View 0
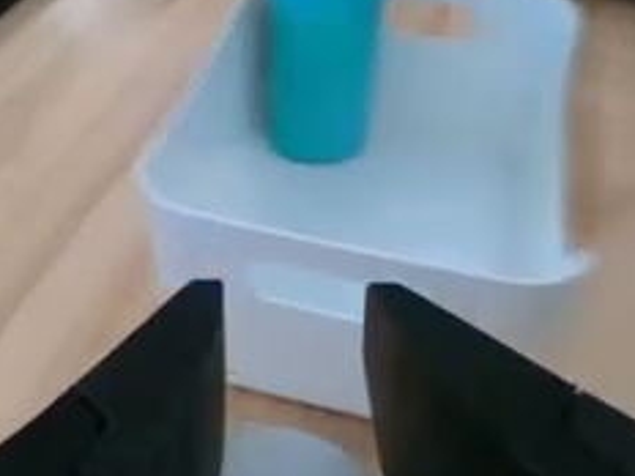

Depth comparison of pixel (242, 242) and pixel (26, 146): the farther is pixel (26, 146).
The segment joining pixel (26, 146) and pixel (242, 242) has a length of 20 centimetres.
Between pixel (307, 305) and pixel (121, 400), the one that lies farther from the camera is pixel (307, 305).
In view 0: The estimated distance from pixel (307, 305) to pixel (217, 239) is 4 centimetres.
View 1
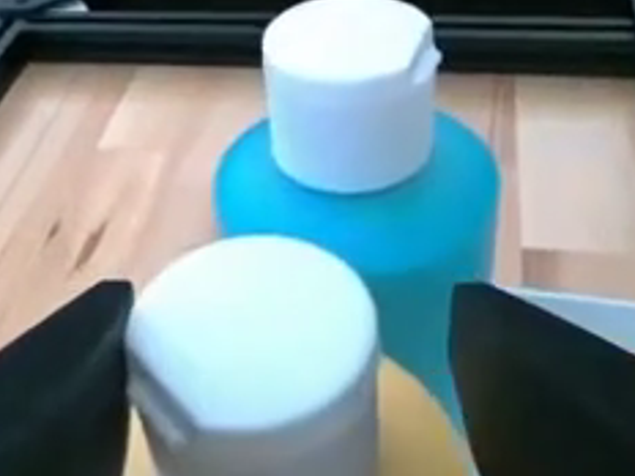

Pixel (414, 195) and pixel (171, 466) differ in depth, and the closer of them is pixel (171, 466).
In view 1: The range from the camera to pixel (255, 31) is 43 centimetres.
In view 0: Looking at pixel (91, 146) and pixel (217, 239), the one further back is pixel (91, 146).
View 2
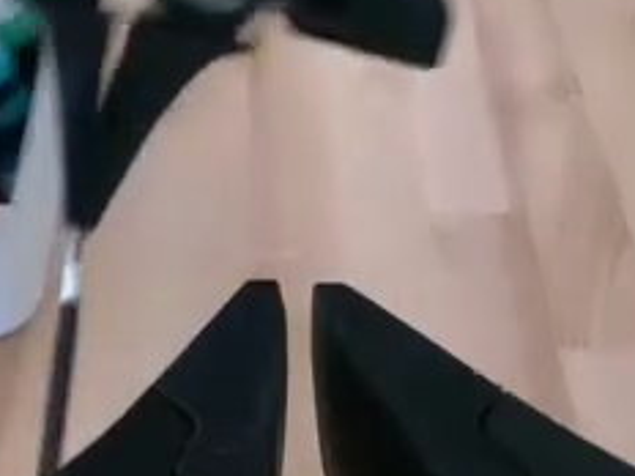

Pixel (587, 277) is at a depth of 43 centimetres.
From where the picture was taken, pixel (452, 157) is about 49 centimetres away.
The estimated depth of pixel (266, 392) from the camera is 8 centimetres.
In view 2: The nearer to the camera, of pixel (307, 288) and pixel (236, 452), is pixel (236, 452).
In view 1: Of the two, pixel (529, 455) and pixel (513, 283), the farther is pixel (513, 283).
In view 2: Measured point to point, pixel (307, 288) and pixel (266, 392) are 36 centimetres apart.
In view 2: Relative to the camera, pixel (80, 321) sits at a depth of 44 centimetres.
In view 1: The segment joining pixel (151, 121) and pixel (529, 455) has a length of 34 centimetres.
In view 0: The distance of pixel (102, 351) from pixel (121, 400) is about 26 centimetres.
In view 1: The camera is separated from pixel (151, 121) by 41 centimetres.
